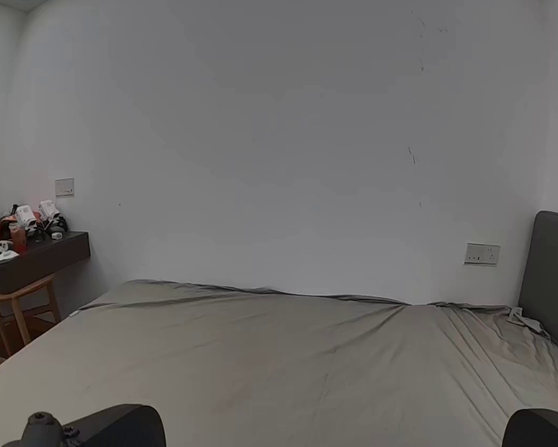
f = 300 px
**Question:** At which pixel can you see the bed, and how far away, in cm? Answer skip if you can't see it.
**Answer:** (296, 380), 73.3 centimeters

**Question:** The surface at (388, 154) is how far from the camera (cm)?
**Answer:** 117.4 centimeters

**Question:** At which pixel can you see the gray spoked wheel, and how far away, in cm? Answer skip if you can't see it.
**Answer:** skip

